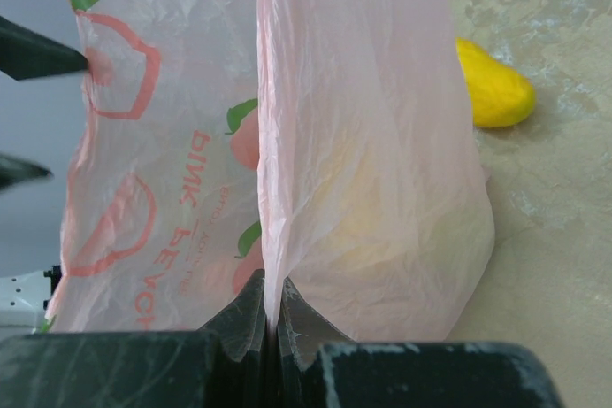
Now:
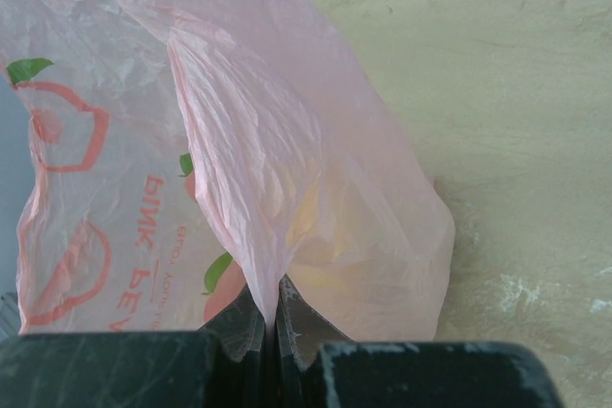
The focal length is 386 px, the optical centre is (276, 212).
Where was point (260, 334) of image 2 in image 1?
on the gripper
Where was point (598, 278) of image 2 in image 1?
out of view
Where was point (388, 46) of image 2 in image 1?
out of view
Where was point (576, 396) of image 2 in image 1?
out of view
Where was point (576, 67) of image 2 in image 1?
out of view
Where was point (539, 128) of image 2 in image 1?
out of view
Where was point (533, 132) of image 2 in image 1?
out of view
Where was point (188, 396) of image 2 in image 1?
on the gripper
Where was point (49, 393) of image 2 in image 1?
on the gripper
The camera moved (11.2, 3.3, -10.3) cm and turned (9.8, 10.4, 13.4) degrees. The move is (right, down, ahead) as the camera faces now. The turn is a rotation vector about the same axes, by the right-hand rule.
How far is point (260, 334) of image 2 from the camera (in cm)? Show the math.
Same point in image 1: it moves with the camera, so can't triangulate
Depth by eye ~ 8.4 cm
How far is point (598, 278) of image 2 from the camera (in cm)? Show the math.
Same point in image 1: out of view, so can't triangulate
Depth by eye ~ 26.0 cm
